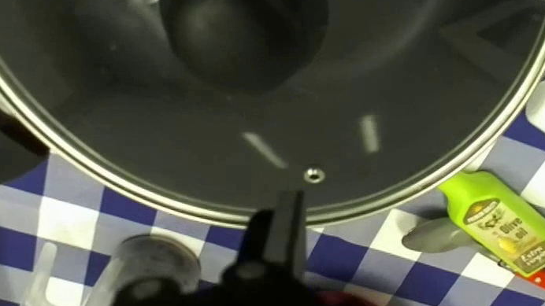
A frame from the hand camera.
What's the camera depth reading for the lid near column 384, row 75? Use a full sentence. From the lens, the lid near column 384, row 75 is about 338 mm away.
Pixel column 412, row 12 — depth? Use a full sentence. From the viewpoint of this photo, pixel column 412, row 12 is 331 mm away.
